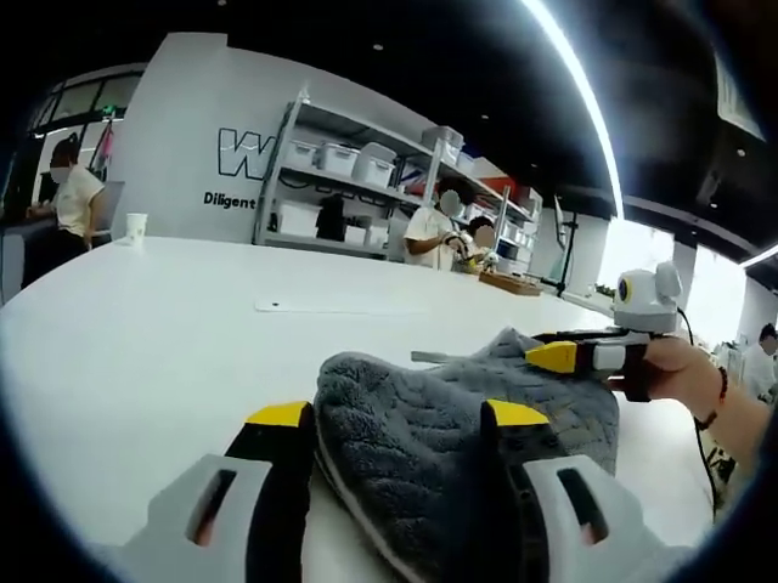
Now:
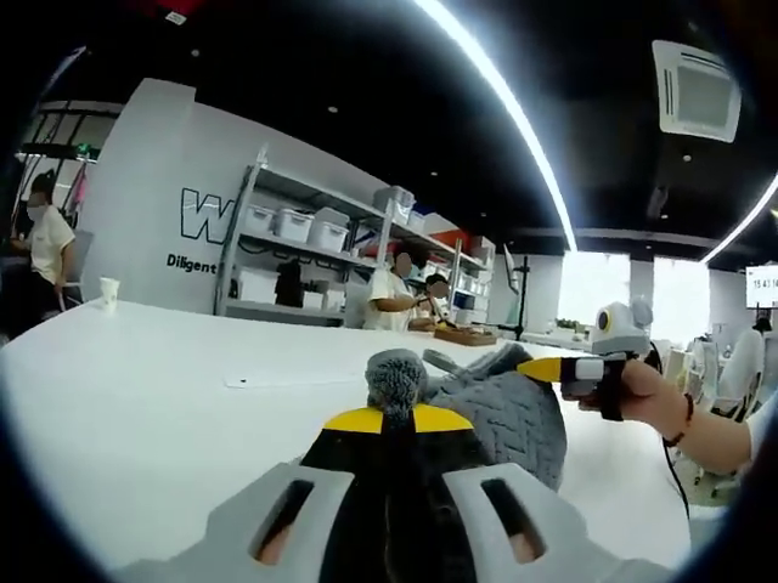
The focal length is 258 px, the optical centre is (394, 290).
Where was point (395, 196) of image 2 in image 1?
[444, 136]
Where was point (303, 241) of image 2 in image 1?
[347, 174]
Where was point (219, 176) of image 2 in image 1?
[257, 114]
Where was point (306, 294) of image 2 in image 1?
[349, 229]
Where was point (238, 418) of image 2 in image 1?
[263, 346]
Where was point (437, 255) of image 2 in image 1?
[483, 200]
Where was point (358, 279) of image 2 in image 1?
[402, 216]
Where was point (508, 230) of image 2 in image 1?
[557, 185]
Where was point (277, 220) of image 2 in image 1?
[321, 154]
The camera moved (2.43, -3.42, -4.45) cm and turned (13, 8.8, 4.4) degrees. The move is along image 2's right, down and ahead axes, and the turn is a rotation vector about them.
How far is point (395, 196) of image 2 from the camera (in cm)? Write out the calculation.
Same point in image 1: (444, 136)
Lens distortion: too large to triangulate
Depth ≈ 286.4 cm
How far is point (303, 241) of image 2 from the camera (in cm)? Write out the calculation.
Same point in image 1: (347, 174)
Lens distortion: too large to triangulate
Depth ≈ 207.6 cm
